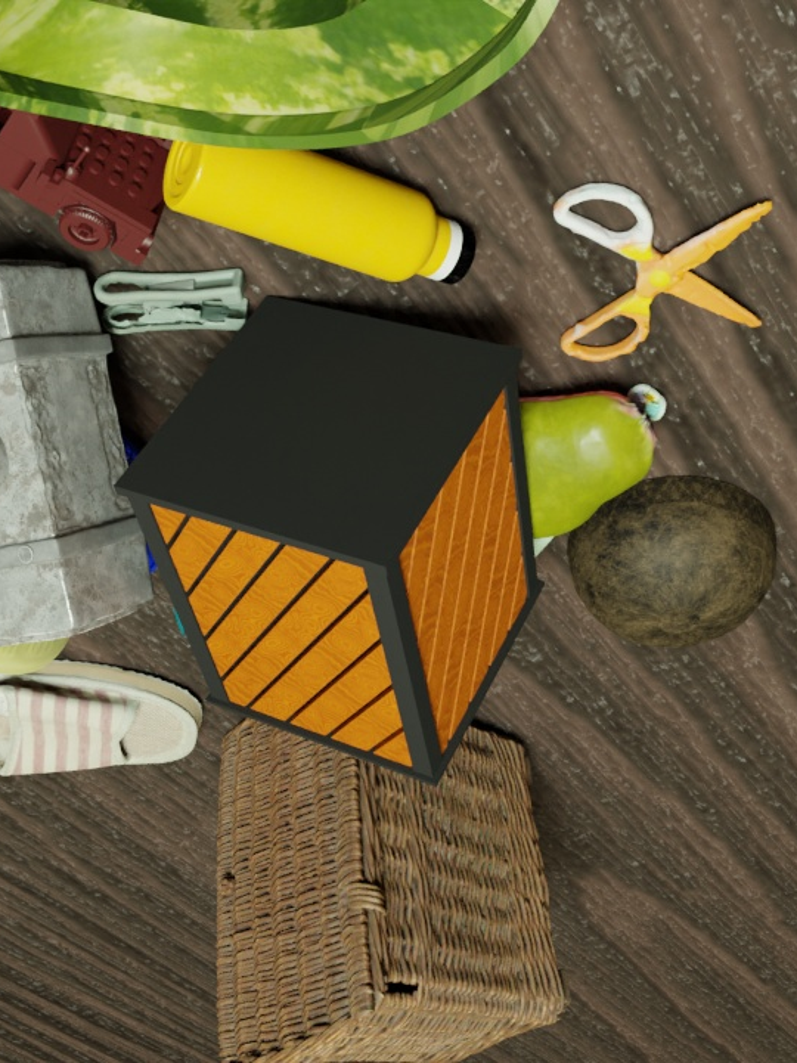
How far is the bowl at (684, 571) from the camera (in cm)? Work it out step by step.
Opposite edges: (567, 561), (777, 561)
True span ≈ 12.2 cm
Apparent span = 777 − 567 = 210 px
Focal length ≈ 1350 px
Distance from the camera = focal length × true span / apparent span = 1350 × 12.2 / 210 = 78.4 cm
